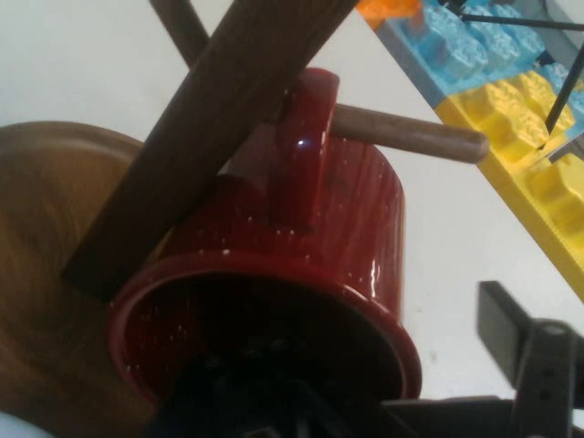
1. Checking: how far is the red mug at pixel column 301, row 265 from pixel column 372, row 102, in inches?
14.0 inches
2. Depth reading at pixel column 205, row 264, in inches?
6.0 inches
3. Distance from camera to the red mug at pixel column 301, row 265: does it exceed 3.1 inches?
Yes
